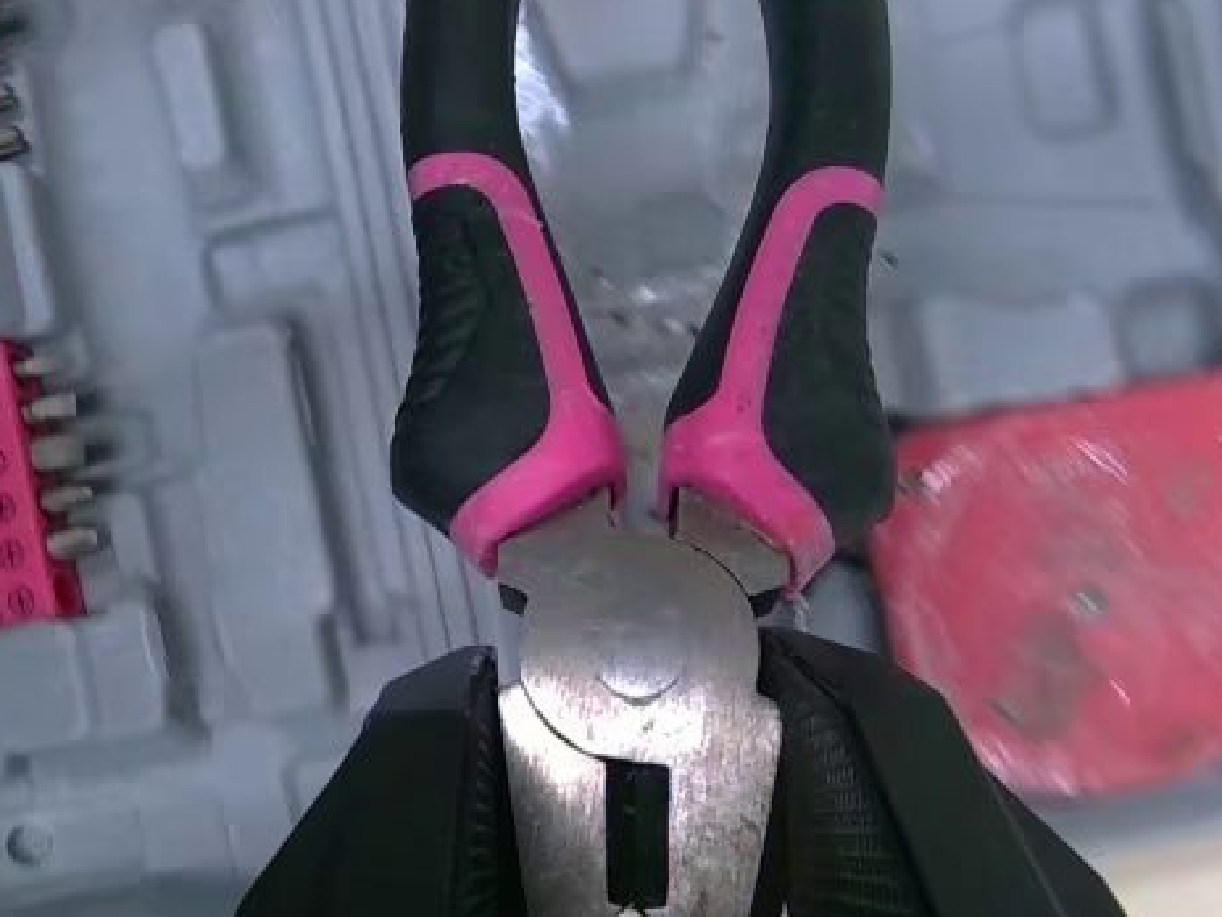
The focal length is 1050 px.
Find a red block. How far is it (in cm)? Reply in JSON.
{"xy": [1073, 599], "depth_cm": 14.8}
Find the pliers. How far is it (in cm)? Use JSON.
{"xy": [630, 631], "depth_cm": 8.6}
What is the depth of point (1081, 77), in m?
0.157
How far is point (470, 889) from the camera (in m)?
0.068
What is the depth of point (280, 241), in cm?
16.9
